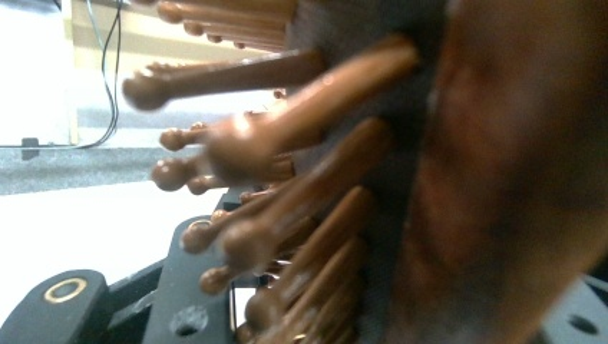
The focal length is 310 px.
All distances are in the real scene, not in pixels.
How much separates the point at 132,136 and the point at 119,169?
0.740 feet

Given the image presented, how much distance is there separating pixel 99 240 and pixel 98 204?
0.162 feet

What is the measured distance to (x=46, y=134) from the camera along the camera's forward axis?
124.0 cm

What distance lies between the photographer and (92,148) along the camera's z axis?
126.8 cm

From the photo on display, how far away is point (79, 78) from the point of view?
45.45 inches

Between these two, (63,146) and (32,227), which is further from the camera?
(63,146)

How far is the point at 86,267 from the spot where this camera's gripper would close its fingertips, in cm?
21.0

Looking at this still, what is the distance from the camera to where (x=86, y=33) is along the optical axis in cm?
108.0

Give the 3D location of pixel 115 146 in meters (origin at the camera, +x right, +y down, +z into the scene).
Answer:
(-0.796, -0.103, 1.314)

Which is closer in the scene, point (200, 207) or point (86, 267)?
point (86, 267)

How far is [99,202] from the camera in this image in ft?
0.933

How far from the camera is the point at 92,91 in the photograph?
1.198 metres

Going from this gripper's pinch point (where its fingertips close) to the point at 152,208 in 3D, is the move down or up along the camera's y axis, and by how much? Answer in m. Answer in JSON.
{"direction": "down", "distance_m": 0.029}

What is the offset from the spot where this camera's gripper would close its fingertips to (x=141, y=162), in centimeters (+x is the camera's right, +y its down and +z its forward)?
(-68.8, -4.2, 118.6)

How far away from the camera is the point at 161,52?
1.215 m

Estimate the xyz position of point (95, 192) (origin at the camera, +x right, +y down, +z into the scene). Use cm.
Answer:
(-19.9, 2.1, 29.6)

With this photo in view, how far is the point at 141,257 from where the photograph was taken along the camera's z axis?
24.1 centimetres

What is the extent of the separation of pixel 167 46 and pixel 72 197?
3.645ft

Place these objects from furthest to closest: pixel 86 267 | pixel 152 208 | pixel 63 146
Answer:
pixel 63 146, pixel 152 208, pixel 86 267

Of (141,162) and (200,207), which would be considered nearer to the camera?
(200,207)

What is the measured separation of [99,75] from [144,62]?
16.8 centimetres

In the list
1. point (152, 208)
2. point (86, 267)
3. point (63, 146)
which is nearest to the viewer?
point (86, 267)

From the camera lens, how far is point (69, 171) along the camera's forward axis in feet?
3.714

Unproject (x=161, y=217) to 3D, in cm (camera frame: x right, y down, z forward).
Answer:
(-13.1, 4.3, 28.8)

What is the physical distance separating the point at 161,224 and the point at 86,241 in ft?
0.186

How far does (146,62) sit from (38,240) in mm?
1160
